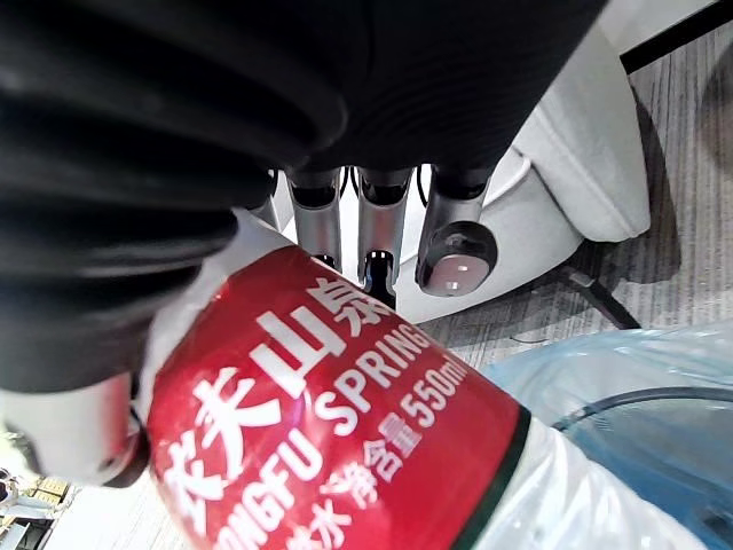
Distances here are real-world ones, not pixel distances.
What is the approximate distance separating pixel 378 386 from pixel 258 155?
4.7 centimetres

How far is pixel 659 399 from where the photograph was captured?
17.8 cm

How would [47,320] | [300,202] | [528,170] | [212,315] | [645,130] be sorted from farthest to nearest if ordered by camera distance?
[645,130] > [528,170] > [300,202] > [212,315] > [47,320]

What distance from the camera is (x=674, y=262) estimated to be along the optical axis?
487 millimetres

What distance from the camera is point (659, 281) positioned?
0.489 metres

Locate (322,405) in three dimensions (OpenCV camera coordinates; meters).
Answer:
(-0.006, 0.021, 0.062)

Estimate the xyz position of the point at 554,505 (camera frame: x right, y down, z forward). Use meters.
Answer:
(0.038, 0.041, 0.064)

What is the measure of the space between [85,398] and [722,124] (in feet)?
2.740

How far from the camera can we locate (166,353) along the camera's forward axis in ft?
0.227

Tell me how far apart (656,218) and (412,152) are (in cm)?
66.0

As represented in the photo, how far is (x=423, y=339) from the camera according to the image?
0.262 feet

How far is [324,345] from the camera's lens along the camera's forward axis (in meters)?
0.070

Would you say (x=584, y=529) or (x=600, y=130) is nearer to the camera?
(x=584, y=529)

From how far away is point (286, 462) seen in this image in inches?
2.39

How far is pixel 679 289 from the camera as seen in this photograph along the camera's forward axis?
46.3cm

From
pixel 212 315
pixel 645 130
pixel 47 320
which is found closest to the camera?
pixel 47 320

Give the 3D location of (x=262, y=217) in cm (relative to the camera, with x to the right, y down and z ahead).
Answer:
(-2.8, -2.2, 10.5)

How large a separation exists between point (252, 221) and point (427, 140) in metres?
0.042

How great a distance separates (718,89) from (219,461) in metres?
0.886

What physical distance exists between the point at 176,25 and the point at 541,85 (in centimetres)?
6.2

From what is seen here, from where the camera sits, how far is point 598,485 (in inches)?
2.69

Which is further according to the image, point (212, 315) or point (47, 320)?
point (212, 315)
